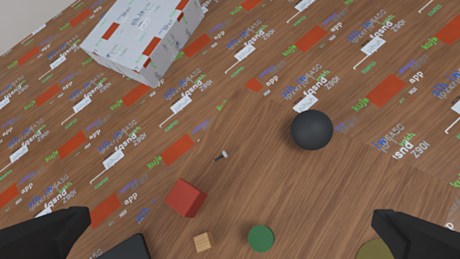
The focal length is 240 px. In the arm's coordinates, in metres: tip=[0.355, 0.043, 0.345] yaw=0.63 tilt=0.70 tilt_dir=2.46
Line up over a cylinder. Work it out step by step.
Cylinder: pixel (261, 238)
Going straight down, the gripper lands at: (274, 226)
Error right in the image ≈ -0.017 m
Error up in the image ≈ -0.016 m
Image right, in the arm's axes = (cos(yaw), sin(yaw)) = (cos(0.63), sin(0.63)) = (0.808, 0.589)
Image up, in the arm's axes = (-sin(yaw), cos(yaw)) = (-0.589, 0.808)
Move = error right * image right + error up * image up = -0.017 * (0.808, 0.589) + (-0.016) * (-0.589, 0.808) = (-0.004, -0.023) m
New position = tip + move = (0.355, 0.043) + (-0.004, -0.023) = (0.351, 0.020) m
Distance to move = sqrt((-0.004)^2 + (-0.023)^2) = 0.023 m
Lined up to begin with (within 0.02 m)? 0.023 >= 0.02, so no
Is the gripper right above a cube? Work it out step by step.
Cube: pixel (203, 242)
Going straight down, the gripper lands at: (274, 226)
Error right in the image ≈ -0.108 m
Error up in the image ≈ -0.024 m
Image right, in the arm's axes = (cos(yaw), sin(yaw)) = (cos(0.63), sin(0.63)) = (0.808, 0.589)
Image up, in the arm's axes = (-sin(yaw), cos(yaw)) = (-0.589, 0.808)
Move = error right * image right + error up * image up = -0.108 * (0.808, 0.589) + (-0.024) * (-0.589, 0.808) = (-0.073, -0.083) m
New position = tip + move = (0.355, 0.043) + (-0.073, -0.083) = (0.282, -0.040) m
Distance to move = sqrt((-0.073)^2 + (-0.083)^2) = 0.111 m
Lined up (within 0.02 m)? 0.111 >= 0.02, so no
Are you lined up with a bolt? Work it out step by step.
Bolt: pixel (221, 156)
Going straight down, the gripper lands at: (274, 226)
Error right in the image ≈ -0.087 m
Error up in the image ≈ 0.115 m
Image right, in the arm's axes = (cos(yaw), sin(yaw)) = (cos(0.63), sin(0.63)) = (0.808, 0.589)
Image up, in the arm's axes = (-sin(yaw), cos(yaw)) = (-0.589, 0.808)
Move = error right * image right + error up * image up = -0.087 * (0.808, 0.589) + 0.115 * (-0.589, 0.808) = (-0.138, 0.042) m
New position = tip + move = (0.355, 0.043) + (-0.138, 0.042) = (0.217, 0.085) m
Distance to move = sqrt((-0.138)^2 + 0.042^2) = 0.144 m
Lined up (within 0.02 m)? 0.144 >= 0.02, so no
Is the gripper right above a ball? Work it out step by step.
Ball: pixel (311, 129)
Going straight down, the gripper lands at: (274, 226)
Error right in the image ≈ 0.065 m
Error up in the image ≈ 0.133 m
Image right, in the arm's axes = (cos(yaw), sin(yaw)) = (cos(0.63), sin(0.63)) = (0.808, 0.589)
Image up, in the arm's axes = (-sin(yaw), cos(yaw)) = (-0.589, 0.808)
Move = error right * image right + error up * image up = 0.065 * (0.808, 0.589) + 0.133 * (-0.589, 0.808) = (-0.026, 0.146) m
New position = tip + move = (0.355, 0.043) + (-0.026, 0.146) = (0.329, 0.189) m
Distance to move = sqrt((-0.026)^2 + 0.146^2) = 0.148 m
Lined up (within 0.02 m)? 0.148 >= 0.02, so no
